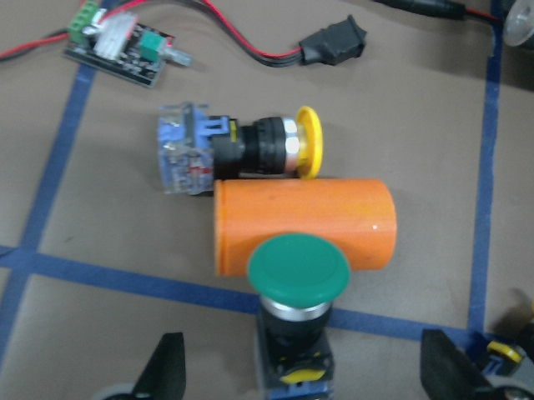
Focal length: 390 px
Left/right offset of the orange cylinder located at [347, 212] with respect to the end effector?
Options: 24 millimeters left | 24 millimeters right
24 millimeters right

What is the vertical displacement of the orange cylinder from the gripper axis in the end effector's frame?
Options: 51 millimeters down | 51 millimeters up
51 millimeters up

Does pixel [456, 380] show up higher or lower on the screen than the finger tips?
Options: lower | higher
lower

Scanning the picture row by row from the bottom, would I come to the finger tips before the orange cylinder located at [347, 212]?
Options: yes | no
yes

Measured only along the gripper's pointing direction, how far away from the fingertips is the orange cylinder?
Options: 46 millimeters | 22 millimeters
22 millimeters

